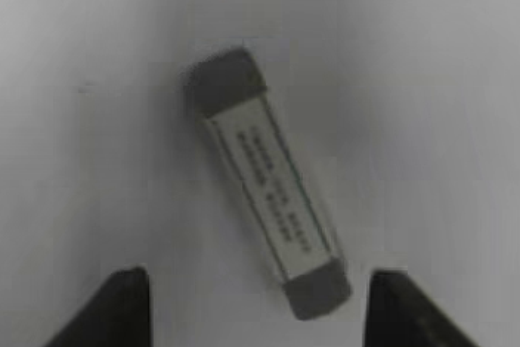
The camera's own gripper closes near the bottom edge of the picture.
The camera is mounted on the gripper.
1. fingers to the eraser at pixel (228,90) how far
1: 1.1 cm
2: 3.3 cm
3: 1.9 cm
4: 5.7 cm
4
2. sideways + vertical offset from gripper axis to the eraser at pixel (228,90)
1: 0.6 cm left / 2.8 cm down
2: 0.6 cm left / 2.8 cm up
2
